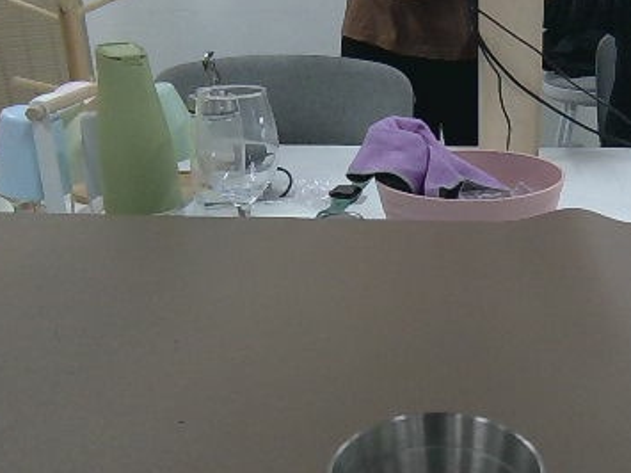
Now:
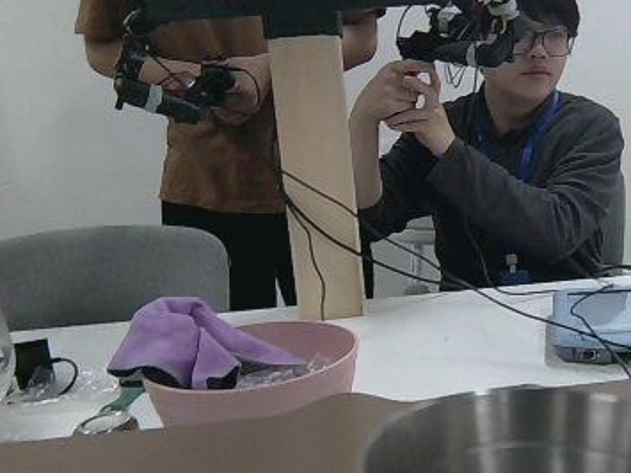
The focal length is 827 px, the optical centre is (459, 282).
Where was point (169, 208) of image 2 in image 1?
[348, 45]
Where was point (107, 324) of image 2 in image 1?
[304, 145]
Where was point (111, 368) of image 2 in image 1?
[350, 173]
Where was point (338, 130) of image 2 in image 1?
out of view
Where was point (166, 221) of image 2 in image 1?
[345, 57]
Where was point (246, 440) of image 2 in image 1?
[491, 236]
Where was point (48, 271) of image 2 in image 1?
hidden
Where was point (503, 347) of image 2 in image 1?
out of view
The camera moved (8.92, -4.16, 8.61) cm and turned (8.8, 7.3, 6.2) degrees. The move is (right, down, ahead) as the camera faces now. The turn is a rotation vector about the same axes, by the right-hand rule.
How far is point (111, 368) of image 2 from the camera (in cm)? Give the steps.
In image 1: (350, 173)
Lens distortion: small
With the camera's turn undone = (350, 173) rotated by (-8.8, -7.3, -6.2) degrees = (237, 318)
Disparity in x = 237 − 111 = 126 px
Pixels from centre = 237 − 459 = -222 px
Depth = (focal length × move right − pixels from centre × move ahead) / disparity = (827 × 8.92 − (-222) × 8.61) / 126 = (7376.84 − (-1911.42)) / 126 = 9288.26 / 126 = 73.7 cm
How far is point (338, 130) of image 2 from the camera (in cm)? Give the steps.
In image 1: out of view, so can't triangulate
Estimated depth ≈ 115.0 cm
